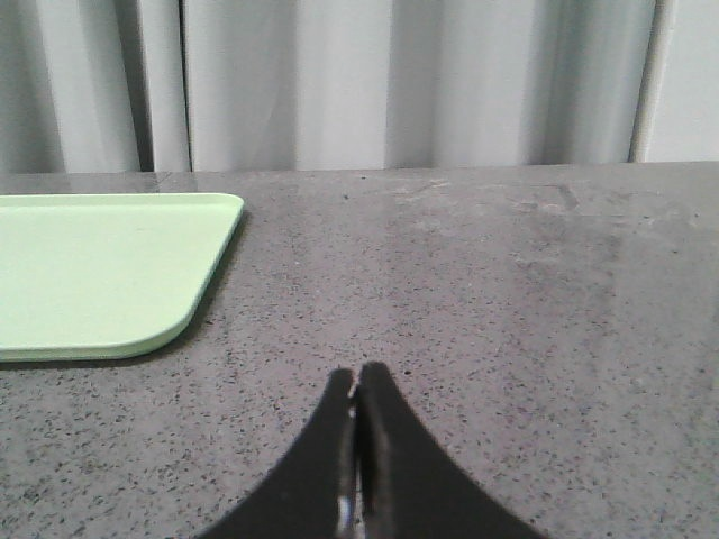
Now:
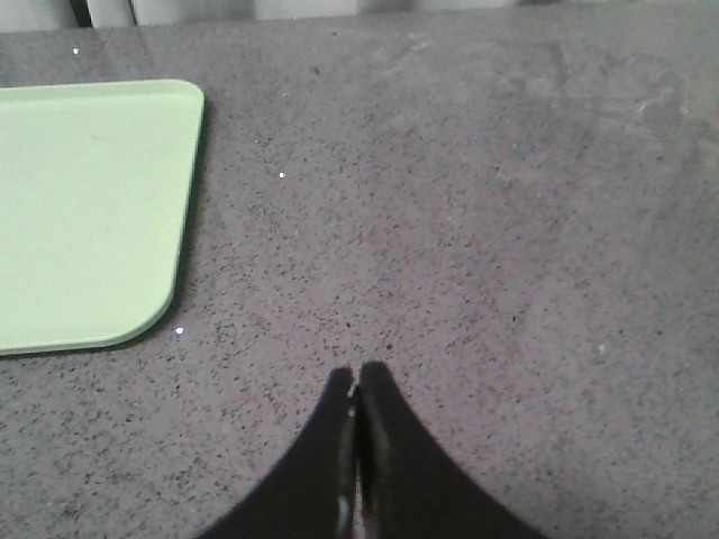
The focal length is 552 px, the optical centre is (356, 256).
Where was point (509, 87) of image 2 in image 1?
[522, 208]
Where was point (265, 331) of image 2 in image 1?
[277, 357]
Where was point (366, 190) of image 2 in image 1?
[388, 265]
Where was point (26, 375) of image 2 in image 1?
[21, 382]
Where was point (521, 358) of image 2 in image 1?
[552, 386]
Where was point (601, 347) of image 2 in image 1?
[639, 380]
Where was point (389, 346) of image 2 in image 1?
[407, 372]
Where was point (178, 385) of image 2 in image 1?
[178, 395]
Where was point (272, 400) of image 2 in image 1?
[277, 409]
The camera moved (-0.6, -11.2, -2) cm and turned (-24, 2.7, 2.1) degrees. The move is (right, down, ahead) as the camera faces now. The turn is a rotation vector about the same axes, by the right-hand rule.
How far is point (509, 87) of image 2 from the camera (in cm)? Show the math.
Same point in image 1: (522, 208)
Lens distortion: small
With the camera's turn undone = (522, 208) rotated by (24, -2.7, -2.1) degrees = (508, -54)
Shift in y = -54 − 87 = -141 px
Pixels from centre = -54 − 256 = -310 px
Depth = (focal length × move down − pixels from centre × move ahead) / shift = (552 × (-11.2) − (-310) × (-2)) / (-141) = (-6182.4 − 620) / (-141) = -6802.4 / (-141) = 48.2 cm
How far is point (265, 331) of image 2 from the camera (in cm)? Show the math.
Same point in image 1: (277, 357)
Lens distortion: small
With the camera's turn undone = (277, 357) rotated by (24, -2.7, -2.1) degrees = (248, 125)
Shift in y = 125 − 331 = -206 px
Pixels from centre = 125 − 256 = -131 px
Depth = (focal length × move down − pixels from centre × move ahead) / shift = (552 × (-11.2) − (-131) × (-2)) / (-206) = (-6182.4 − 262) / (-206) = -6444.4 / (-206) = 31.3 cm
